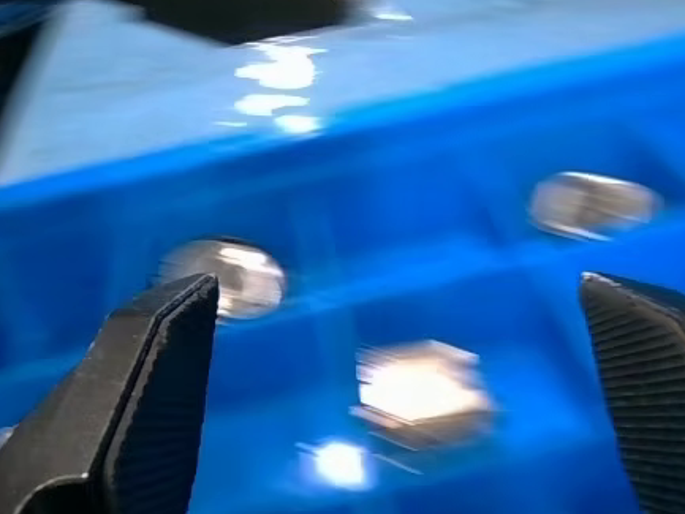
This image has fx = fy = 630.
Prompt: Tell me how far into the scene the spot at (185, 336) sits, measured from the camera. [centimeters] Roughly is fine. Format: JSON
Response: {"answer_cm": 8}

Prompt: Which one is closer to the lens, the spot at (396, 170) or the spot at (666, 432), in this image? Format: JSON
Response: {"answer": "spot at (666, 432)"}

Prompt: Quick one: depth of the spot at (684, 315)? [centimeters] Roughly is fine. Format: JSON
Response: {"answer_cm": 8}

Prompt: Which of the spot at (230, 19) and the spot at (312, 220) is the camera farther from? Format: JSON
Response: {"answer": "spot at (312, 220)"}

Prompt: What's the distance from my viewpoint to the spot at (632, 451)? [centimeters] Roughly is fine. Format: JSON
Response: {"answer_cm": 9}

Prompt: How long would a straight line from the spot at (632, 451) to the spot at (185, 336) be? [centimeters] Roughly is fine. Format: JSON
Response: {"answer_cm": 6}

